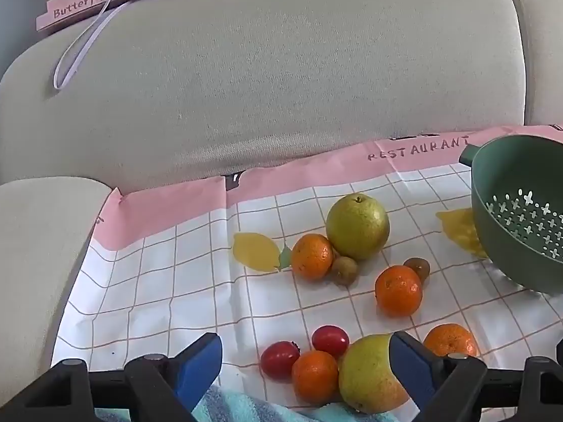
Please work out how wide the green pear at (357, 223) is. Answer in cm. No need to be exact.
6 centimeters
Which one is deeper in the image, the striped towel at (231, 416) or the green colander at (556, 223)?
the green colander
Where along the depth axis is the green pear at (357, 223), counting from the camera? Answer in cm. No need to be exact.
35 centimeters
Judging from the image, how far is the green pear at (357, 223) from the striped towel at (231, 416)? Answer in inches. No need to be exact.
8 inches
